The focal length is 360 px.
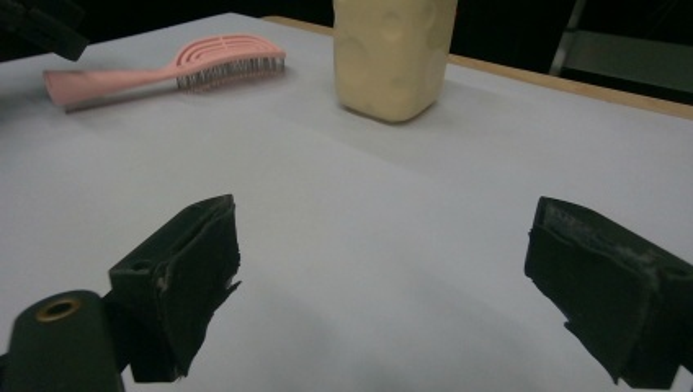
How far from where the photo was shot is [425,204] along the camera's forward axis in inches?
9.05

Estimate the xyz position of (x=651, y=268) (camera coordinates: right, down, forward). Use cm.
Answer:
(5.3, 1.3, 6.1)

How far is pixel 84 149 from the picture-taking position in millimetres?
283

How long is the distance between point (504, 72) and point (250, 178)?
370mm

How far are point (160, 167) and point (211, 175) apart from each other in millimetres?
42

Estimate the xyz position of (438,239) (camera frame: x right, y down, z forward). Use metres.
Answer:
(0.054, 0.026, 0.206)

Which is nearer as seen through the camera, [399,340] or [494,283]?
[399,340]

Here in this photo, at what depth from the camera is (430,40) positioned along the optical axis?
0.896ft

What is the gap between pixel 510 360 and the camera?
15.2cm

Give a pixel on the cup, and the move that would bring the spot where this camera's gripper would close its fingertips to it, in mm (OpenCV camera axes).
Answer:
(391, 53), offset (26, -114, 156)

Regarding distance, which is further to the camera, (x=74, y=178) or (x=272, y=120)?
(x=272, y=120)

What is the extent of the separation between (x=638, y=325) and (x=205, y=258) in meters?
0.084

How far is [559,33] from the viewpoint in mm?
1423

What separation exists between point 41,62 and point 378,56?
436 mm

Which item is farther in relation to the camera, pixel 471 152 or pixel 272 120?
pixel 272 120

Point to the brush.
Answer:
(164, 69)

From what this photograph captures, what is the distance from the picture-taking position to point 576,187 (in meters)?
0.242

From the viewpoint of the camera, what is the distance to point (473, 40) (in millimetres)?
1763

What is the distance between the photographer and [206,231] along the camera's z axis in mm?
77
